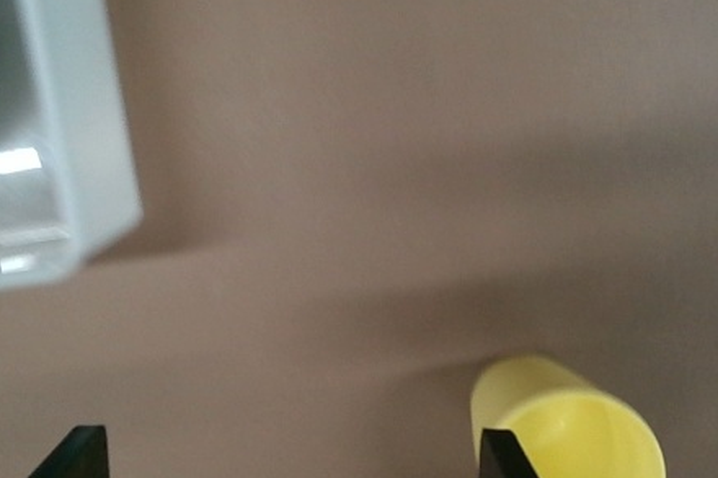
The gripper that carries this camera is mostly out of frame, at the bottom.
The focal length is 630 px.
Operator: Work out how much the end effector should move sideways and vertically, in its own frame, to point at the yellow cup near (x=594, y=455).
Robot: right: 144 mm; down: 68 mm
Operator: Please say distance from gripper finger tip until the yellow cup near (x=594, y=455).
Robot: roughly 220 mm
